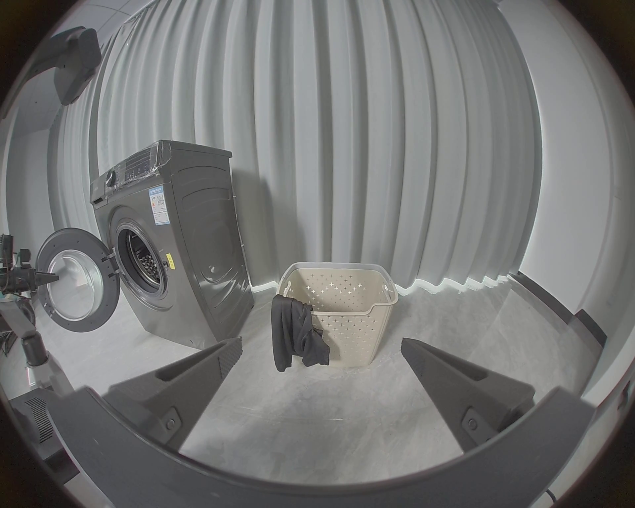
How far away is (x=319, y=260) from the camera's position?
102.0 cm

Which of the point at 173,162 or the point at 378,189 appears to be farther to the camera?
the point at 378,189

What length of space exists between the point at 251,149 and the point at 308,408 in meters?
1.204

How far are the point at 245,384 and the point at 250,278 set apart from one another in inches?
25.86

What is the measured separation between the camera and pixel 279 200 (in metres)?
0.894

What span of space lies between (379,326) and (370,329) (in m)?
0.029

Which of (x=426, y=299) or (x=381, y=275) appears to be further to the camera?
(x=426, y=299)

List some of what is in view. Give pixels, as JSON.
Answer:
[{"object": "dark baseboard", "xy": [563, 311]}, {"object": "plain white wall", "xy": [575, 199]}]

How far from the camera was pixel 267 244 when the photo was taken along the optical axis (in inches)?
41.27

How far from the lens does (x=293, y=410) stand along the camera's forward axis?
1.495 feet

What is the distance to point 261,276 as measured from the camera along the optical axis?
1.117 meters

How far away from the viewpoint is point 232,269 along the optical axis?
0.741 meters

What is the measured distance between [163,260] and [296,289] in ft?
1.674

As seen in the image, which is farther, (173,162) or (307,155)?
(307,155)

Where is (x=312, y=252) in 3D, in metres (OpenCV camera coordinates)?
(-0.032, -0.007, 1.028)

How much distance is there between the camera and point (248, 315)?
876mm

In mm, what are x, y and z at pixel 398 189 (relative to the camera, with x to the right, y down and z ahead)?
(434, -348, 845)

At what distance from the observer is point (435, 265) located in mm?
1010
